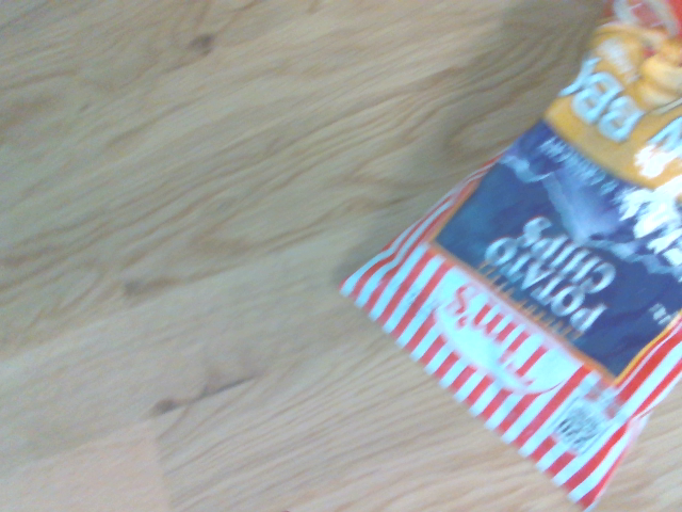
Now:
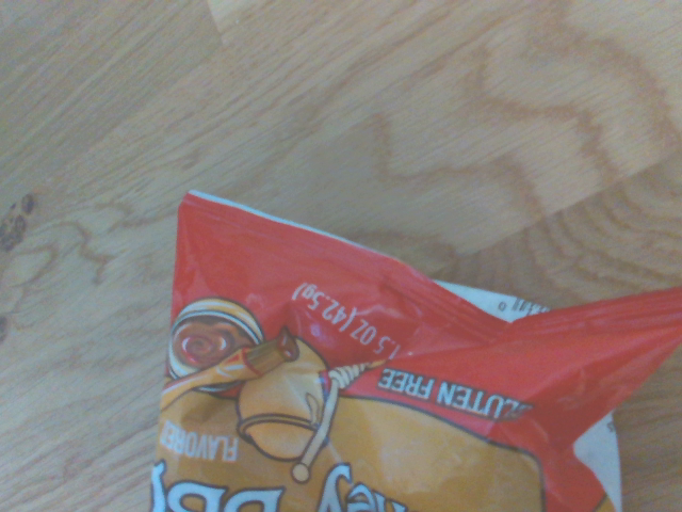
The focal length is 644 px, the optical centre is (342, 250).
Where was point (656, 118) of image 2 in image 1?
out of view
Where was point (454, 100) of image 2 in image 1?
out of view
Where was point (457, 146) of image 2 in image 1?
out of view
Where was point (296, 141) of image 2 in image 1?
out of view
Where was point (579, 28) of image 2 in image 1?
out of view
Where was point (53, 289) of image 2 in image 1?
[252, 26]
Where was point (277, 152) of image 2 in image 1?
out of view
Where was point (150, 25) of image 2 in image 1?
out of view
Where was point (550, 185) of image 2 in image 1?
out of view
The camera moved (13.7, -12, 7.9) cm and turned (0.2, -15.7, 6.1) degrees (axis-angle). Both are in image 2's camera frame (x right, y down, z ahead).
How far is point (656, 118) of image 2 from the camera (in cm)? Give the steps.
Same point in image 1: out of view, so can't triangulate
Depth by eye ≈ 16.4 cm
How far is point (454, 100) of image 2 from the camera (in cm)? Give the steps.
Same point in image 1: out of view, so can't triangulate
Depth by eye ≈ 18.5 cm
